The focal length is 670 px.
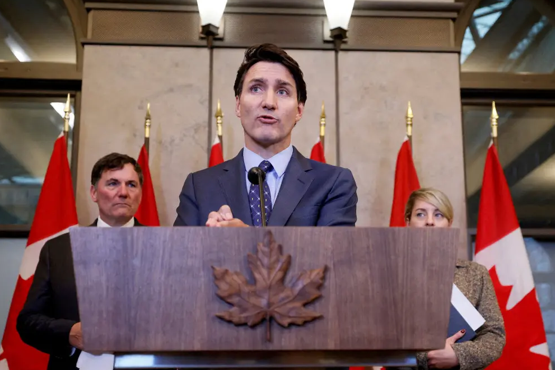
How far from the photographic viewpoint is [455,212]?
367 centimetres

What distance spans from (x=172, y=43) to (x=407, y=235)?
2.94 metres

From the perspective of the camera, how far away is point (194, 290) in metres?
1.09

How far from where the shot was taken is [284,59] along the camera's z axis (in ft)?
5.53

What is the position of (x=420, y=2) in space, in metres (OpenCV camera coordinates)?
(0.84, -1.07, 3.94)

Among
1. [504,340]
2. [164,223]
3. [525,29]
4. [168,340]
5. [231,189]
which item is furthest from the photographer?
[525,29]

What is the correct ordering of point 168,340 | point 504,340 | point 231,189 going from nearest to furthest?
point 168,340 → point 231,189 → point 504,340

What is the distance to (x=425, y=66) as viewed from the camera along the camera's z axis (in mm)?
3881

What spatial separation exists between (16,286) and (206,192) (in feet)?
6.24

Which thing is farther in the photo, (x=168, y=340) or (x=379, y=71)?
(x=379, y=71)

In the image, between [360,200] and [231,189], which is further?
[360,200]

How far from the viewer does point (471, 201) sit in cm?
405

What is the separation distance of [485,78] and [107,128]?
228 centimetres

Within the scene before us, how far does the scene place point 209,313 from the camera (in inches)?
42.6

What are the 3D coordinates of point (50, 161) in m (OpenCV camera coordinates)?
(-1.19, -0.12, 3.48)

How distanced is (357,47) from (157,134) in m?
1.25

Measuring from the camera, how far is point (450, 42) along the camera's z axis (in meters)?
3.95

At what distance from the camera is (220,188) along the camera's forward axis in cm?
163

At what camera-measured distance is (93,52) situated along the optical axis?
375 cm

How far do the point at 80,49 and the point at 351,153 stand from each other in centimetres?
173

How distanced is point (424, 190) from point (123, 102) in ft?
6.12

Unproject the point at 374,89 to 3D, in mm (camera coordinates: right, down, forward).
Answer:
(556, -546, 3825)

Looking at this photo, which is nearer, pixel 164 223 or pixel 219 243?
pixel 219 243
